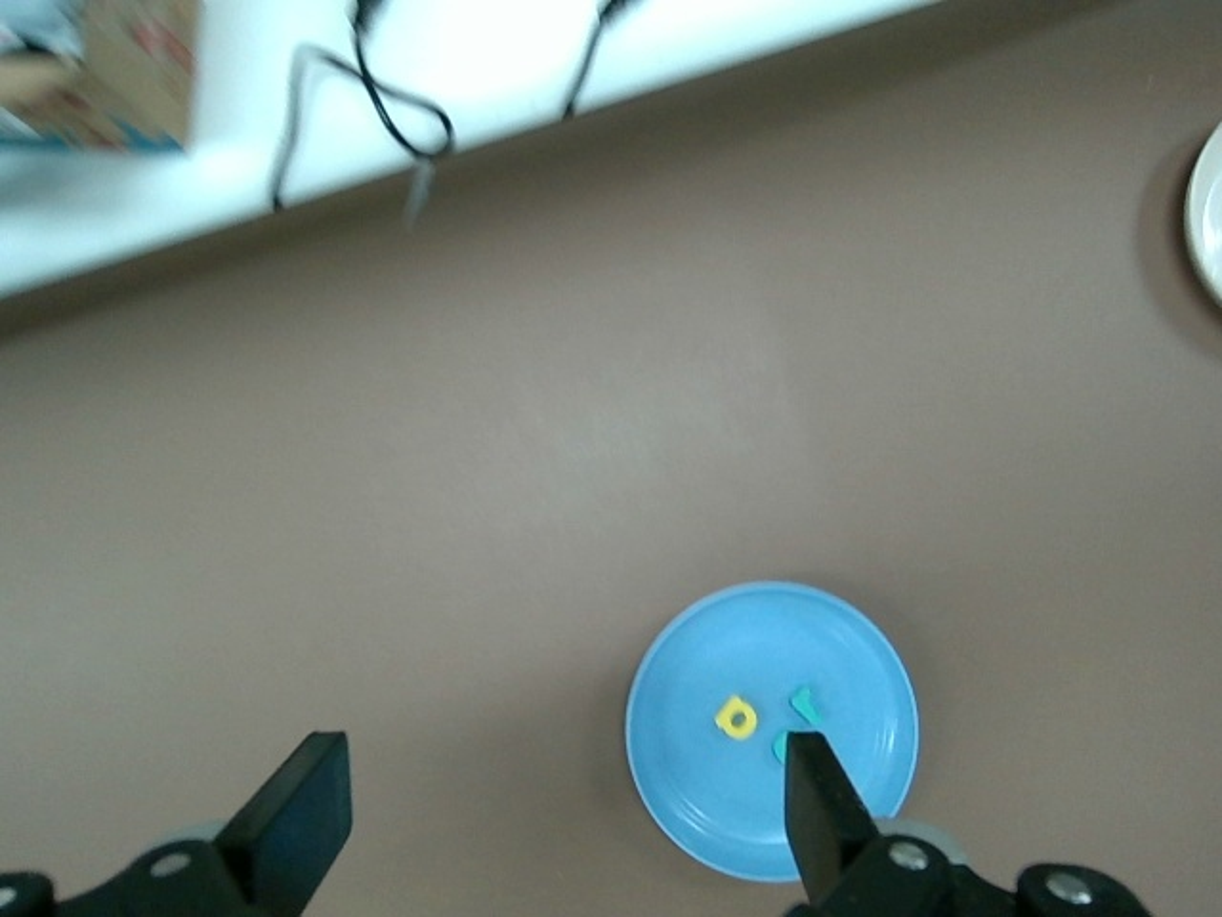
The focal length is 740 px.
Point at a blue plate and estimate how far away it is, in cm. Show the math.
Location: (766, 660)
Edges: (646, 806), (890, 646)
Span in the image = √((890 − 646)² + (806 − 646)²) = 292 px
True span ≈ 19.8 cm
Depth = focal length × true span ÷ span in the image = 740 × 19.8 ÷ 292 = 50.2 cm
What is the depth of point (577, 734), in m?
0.52
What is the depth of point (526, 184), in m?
0.56
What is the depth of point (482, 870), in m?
0.51
